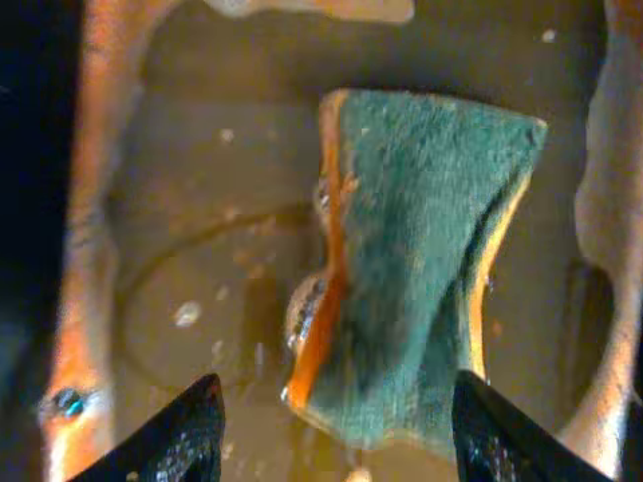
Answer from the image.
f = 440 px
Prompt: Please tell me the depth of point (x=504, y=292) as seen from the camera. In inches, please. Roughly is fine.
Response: That's 5 inches.

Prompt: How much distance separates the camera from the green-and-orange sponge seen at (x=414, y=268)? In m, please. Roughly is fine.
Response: Close to 0.12 metres.

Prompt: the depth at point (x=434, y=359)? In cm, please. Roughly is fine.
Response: Its depth is about 12 centimetres.

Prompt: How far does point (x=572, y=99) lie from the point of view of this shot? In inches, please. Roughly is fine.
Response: Close to 5 inches.

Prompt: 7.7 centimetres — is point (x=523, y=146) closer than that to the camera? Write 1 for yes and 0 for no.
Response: 0

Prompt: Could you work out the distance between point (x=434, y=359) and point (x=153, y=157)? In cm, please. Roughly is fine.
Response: My estimate is 10 centimetres.

